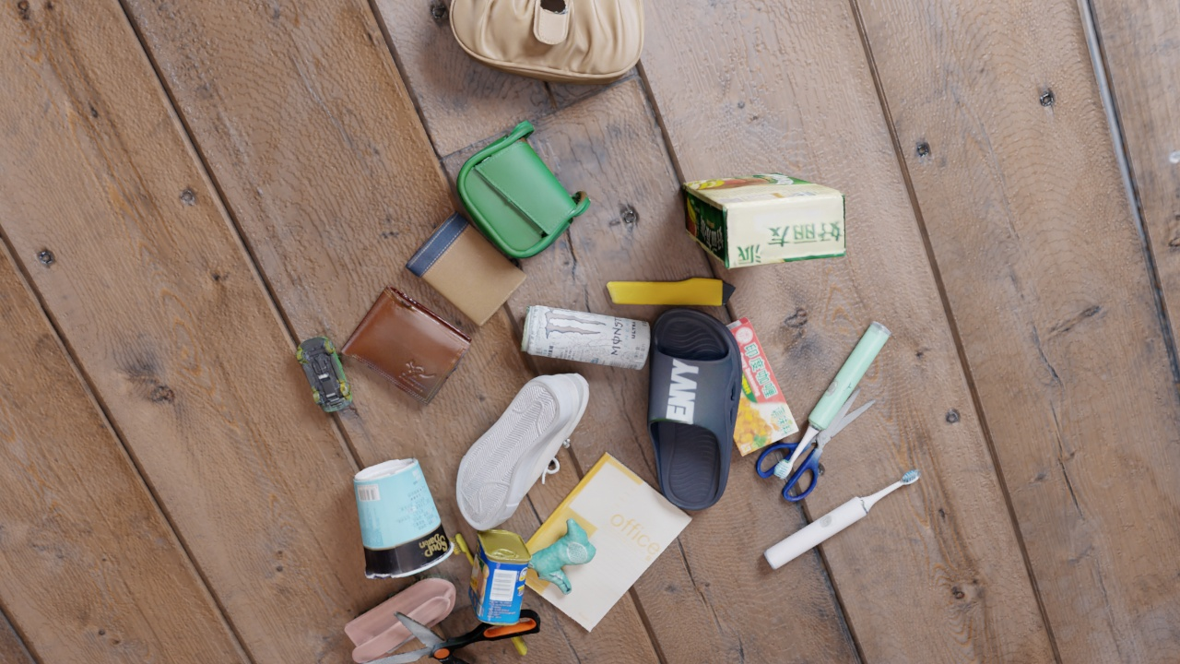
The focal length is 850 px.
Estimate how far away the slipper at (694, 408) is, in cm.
99.1
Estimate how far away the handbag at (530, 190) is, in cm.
94.9
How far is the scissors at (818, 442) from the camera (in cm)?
105.8
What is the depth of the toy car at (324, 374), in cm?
100.1
